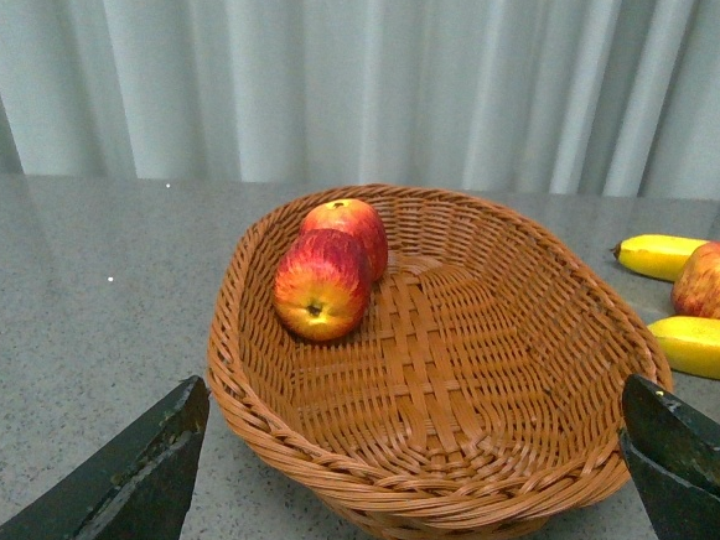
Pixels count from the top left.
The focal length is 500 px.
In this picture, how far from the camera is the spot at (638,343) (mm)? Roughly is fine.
approx. 248 millimeters
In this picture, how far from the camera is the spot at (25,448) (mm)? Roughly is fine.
approx. 266 millimeters
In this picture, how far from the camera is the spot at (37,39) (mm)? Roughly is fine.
approx. 601 millimeters
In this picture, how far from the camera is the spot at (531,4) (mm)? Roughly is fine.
approx. 577 millimeters
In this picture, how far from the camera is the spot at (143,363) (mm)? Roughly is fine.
approx. 333 millimeters
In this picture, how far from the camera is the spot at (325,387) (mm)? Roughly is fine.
approx. 297 millimeters
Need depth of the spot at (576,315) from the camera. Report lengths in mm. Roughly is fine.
approx. 307 millimeters
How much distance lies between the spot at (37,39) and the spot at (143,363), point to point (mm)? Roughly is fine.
approx. 499 millimeters
